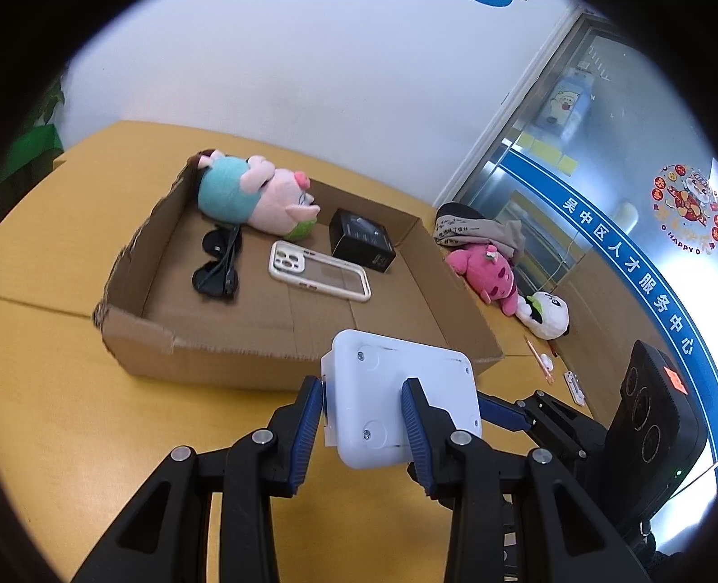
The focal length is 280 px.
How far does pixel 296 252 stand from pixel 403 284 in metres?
0.20

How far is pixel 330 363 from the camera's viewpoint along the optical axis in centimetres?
12.3

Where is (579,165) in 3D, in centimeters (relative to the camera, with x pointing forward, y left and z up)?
(69.3, -79.5, 47.8)

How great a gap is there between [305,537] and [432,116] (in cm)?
115.8

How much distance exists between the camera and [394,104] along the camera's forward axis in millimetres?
814

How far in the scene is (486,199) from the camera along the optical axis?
109.9cm

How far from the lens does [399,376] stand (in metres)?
0.13

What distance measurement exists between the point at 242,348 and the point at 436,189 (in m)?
1.10

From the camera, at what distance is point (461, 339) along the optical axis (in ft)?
1.33

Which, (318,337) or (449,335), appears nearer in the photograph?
(318,337)

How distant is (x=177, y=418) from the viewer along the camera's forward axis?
0.577 ft

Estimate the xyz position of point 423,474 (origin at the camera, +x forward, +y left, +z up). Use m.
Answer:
(0.071, -0.020, -0.056)

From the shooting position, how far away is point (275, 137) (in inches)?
31.68

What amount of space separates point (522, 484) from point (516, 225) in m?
0.80

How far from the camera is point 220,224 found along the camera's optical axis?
1.193 ft

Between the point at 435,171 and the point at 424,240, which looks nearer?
the point at 424,240

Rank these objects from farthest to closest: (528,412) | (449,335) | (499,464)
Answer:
(449,335) → (528,412) → (499,464)

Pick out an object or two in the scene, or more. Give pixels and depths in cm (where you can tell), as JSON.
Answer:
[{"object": "white plastic box", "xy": [400, 400]}, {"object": "cardboard tray", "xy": [148, 350], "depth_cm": 14.2}, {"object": "yellow table", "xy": [89, 404]}, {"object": "pig plush", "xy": [261, 199], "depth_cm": 34.9}, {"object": "small black box", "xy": [362, 239], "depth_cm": 44.0}, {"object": "pink plush", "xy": [488, 273], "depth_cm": 61.9}]
